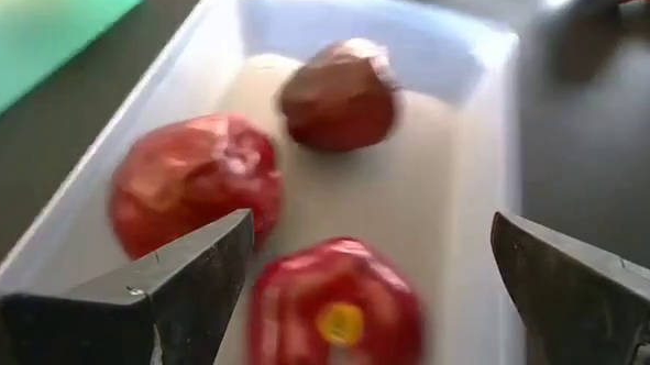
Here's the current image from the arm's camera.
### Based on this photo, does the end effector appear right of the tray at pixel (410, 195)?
no

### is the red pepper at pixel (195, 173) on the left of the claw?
yes

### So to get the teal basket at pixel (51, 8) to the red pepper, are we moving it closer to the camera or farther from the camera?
closer

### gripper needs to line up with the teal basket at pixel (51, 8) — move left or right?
left

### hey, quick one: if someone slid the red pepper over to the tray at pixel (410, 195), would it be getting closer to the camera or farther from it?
farther

